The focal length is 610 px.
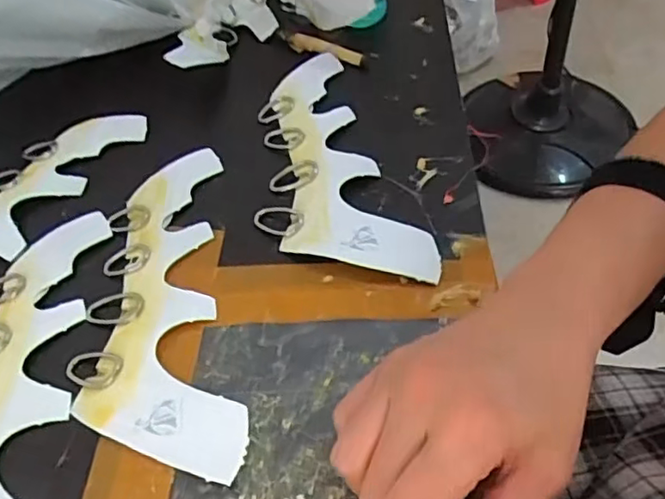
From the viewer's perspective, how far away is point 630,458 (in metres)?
0.365

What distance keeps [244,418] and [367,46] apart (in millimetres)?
325

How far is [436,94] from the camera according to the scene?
45.2 cm

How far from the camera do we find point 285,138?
0.438 m

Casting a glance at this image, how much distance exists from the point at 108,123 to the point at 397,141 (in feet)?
0.704

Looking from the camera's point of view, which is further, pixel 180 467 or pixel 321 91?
pixel 321 91

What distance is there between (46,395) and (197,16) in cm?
31.9

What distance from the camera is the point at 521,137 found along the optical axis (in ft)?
4.535

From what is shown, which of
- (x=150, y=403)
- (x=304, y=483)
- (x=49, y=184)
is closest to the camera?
(x=304, y=483)

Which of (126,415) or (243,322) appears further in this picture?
(243,322)

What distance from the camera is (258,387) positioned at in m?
0.317

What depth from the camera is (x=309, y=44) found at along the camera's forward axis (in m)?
0.500

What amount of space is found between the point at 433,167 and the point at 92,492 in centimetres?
27.1

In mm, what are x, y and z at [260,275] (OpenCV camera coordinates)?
(-43, 16, 365)

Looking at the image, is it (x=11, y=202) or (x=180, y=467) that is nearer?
(x=180, y=467)

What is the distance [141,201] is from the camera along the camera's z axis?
40.6cm

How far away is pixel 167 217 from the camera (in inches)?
15.64

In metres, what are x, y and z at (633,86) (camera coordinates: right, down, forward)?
(0.773, -0.418, 1.549)

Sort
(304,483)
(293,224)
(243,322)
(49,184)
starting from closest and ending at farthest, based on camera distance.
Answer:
1. (304,483)
2. (243,322)
3. (293,224)
4. (49,184)

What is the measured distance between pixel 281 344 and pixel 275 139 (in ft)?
0.551

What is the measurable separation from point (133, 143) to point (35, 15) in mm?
106

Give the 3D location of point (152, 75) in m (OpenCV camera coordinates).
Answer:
(-0.150, -0.146, 0.518)

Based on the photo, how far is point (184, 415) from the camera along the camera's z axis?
1.008 ft
